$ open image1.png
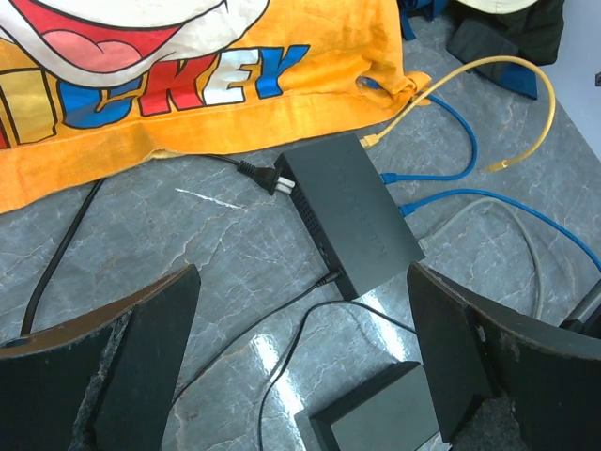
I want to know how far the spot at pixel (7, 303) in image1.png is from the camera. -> 9.8 inches
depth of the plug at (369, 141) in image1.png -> 17.0 inches
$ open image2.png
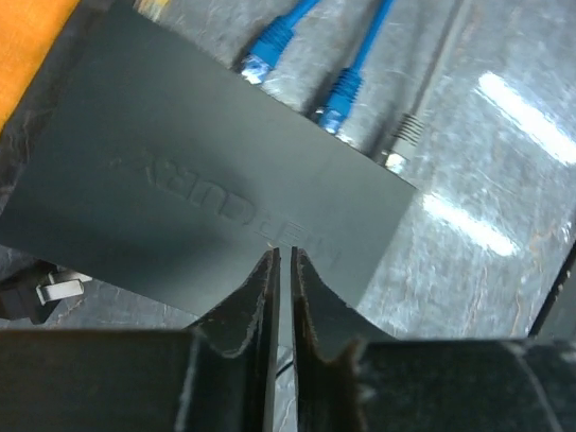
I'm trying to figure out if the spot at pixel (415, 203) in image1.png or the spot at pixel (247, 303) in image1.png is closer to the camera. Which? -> the spot at pixel (247, 303) in image1.png
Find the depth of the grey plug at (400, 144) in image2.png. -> 8.3 inches
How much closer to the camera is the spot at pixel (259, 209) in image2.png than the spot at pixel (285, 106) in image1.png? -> 7.8 inches
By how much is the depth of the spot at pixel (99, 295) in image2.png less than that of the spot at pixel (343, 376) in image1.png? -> 5.6 inches
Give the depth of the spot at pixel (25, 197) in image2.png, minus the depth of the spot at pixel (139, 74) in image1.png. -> -5.0 inches
